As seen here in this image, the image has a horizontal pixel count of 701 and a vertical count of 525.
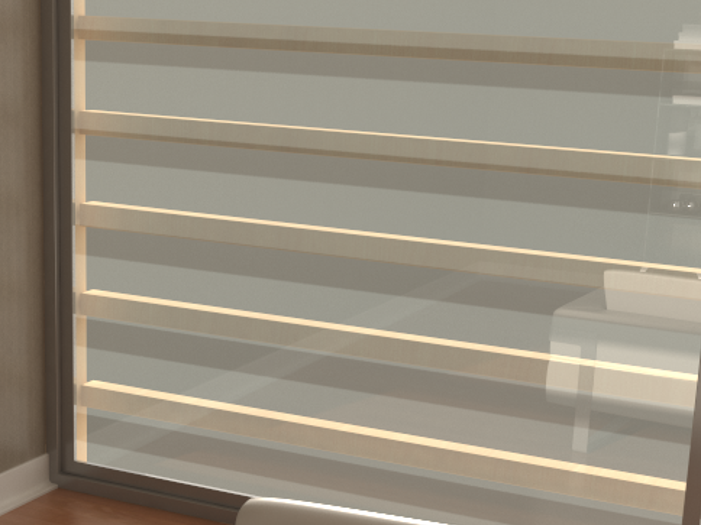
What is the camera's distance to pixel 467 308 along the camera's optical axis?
3800 mm

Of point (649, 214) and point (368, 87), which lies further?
point (368, 87)

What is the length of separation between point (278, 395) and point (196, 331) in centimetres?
35

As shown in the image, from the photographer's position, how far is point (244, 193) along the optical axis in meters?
4.05

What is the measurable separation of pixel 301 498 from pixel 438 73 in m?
1.43

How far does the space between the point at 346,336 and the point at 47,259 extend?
1.11 m

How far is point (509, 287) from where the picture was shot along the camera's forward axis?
374cm

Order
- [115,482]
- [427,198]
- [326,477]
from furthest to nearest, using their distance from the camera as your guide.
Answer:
[115,482], [326,477], [427,198]

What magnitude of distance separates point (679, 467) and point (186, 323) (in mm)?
1639

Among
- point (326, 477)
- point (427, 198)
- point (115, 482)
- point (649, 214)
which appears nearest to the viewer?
point (649, 214)

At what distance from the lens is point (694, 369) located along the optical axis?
3549 mm

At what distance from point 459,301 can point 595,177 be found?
550mm

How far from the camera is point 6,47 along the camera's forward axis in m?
4.10

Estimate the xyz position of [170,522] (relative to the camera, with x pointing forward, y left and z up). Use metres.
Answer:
(4.22, 0.60, -0.86)

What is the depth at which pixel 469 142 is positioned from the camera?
372 cm

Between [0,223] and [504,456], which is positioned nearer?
[504,456]

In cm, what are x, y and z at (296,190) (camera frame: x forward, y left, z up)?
(397, 17, 22)

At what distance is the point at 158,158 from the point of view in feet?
13.7

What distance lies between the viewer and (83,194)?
4302mm

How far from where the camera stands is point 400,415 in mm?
3940

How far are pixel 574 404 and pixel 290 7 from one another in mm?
1449

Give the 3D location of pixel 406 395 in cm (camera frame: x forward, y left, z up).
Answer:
(392, -17, -41)
